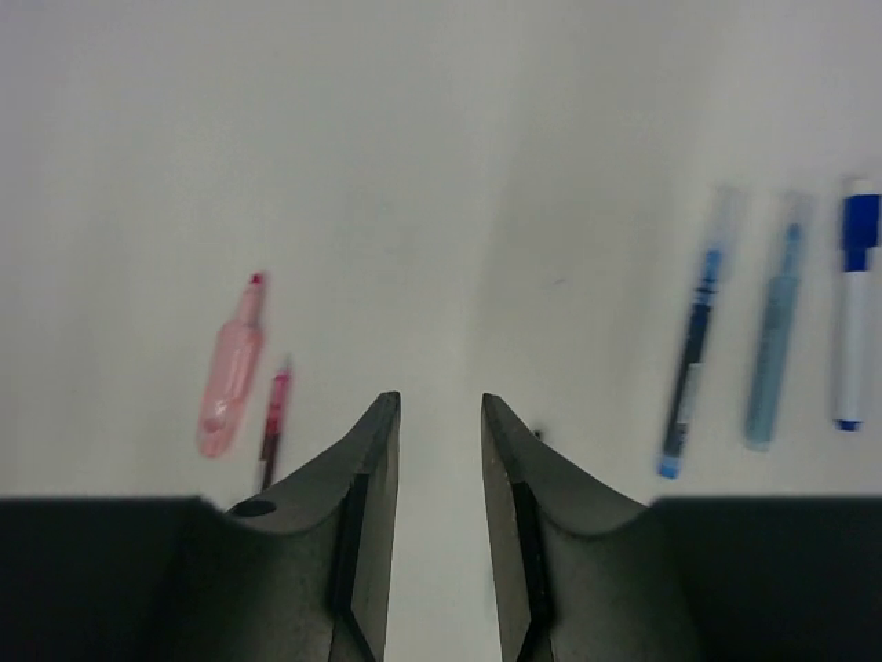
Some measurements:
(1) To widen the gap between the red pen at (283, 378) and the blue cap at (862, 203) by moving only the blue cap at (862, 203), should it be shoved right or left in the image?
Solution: right
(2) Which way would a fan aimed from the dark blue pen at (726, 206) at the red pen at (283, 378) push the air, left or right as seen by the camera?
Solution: left
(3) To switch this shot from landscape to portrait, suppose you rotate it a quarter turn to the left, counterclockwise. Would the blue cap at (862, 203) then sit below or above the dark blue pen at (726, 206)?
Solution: above
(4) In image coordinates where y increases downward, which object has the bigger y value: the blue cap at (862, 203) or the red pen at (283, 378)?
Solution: the red pen
